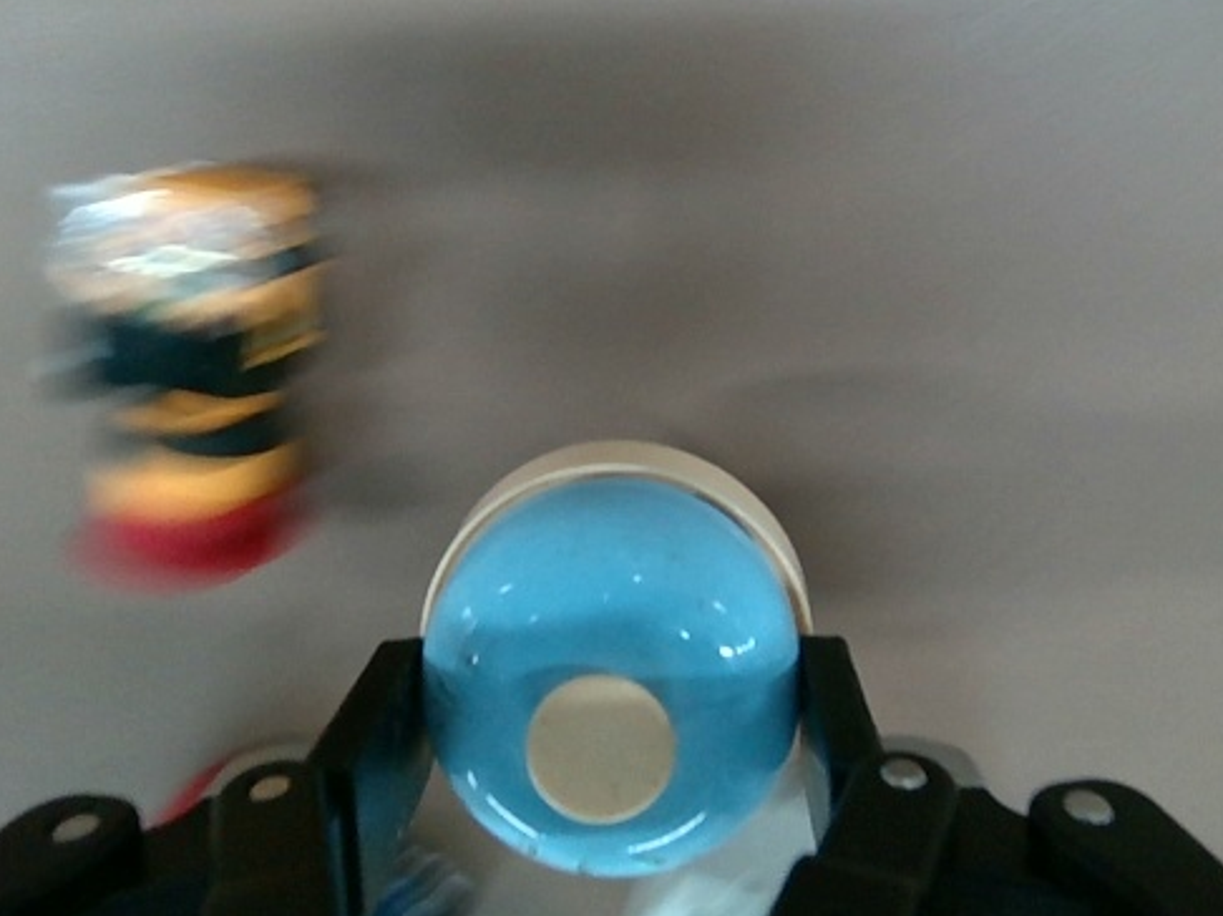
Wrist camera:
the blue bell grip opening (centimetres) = 5
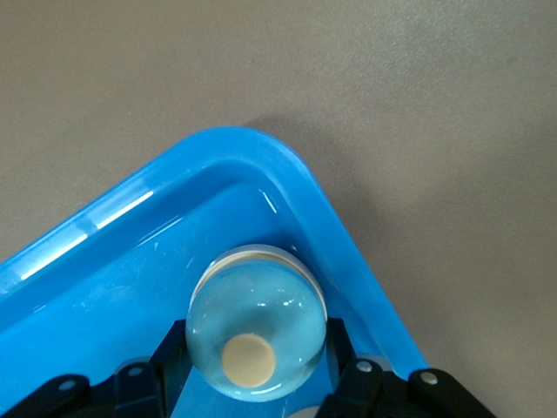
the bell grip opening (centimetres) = 5
